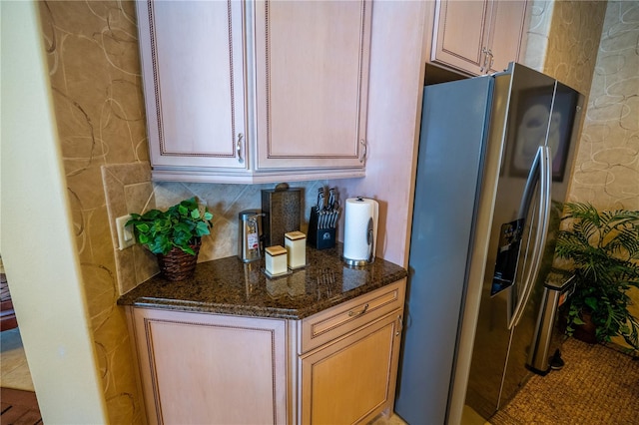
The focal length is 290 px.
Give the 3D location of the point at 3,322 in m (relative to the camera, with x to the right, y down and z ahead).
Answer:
(-2.15, 0.75, 1.97)

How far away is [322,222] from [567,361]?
2081mm

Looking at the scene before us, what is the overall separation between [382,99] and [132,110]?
105 centimetres

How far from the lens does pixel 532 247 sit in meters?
1.33

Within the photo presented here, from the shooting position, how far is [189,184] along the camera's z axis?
135cm

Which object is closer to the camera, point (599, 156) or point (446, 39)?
point (446, 39)

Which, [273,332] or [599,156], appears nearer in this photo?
[273,332]

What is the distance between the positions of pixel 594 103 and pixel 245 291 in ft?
9.16

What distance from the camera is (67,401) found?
3.45ft

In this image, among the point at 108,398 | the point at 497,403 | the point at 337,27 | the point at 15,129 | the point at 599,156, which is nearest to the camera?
the point at 15,129

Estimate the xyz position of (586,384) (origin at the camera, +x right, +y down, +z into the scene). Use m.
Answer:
(1.72, 1.11, 1.87)

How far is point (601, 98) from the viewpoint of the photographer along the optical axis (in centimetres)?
213

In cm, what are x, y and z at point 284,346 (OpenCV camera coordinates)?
(-13, 50, 108)

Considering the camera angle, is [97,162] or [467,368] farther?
[467,368]

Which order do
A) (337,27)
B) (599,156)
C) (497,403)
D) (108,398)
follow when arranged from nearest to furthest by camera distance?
(108,398), (337,27), (497,403), (599,156)

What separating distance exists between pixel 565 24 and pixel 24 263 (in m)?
2.79

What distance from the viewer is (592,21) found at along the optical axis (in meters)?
1.94

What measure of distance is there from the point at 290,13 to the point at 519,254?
1.40 meters

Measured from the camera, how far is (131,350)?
115cm

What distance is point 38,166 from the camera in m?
0.84

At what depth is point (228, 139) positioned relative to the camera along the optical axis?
1106mm

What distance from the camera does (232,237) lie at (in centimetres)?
152

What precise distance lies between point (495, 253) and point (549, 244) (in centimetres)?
77
